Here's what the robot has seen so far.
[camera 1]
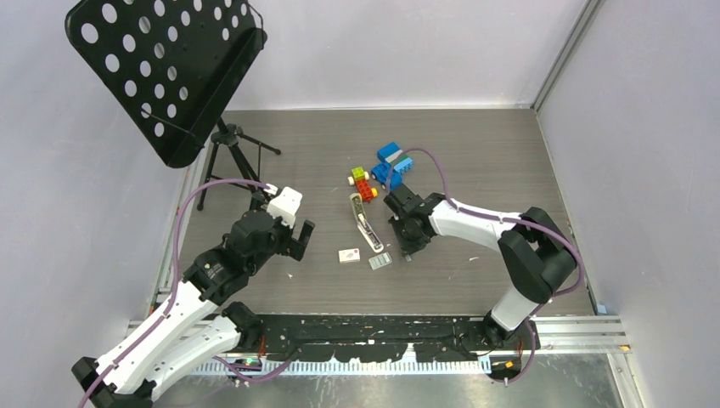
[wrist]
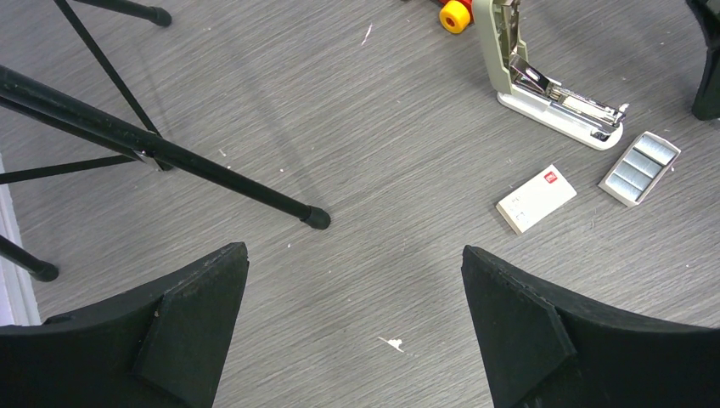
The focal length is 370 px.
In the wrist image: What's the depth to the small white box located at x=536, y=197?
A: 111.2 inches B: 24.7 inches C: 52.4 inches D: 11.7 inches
D: 11.7 inches
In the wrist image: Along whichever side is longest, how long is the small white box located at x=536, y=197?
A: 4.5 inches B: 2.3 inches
B: 2.3 inches
